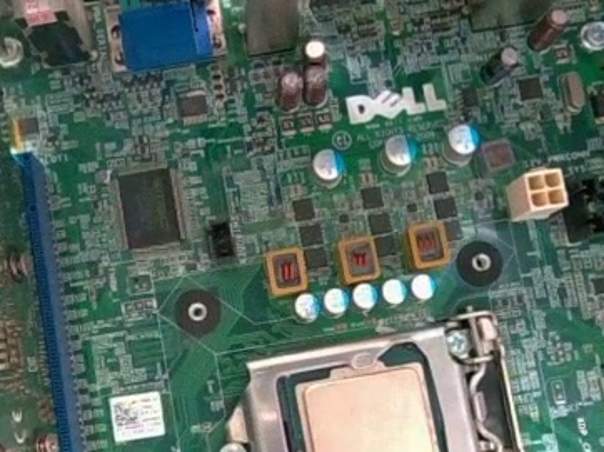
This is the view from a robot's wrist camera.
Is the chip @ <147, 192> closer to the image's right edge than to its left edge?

No

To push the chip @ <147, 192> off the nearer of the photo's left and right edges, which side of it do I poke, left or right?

Right

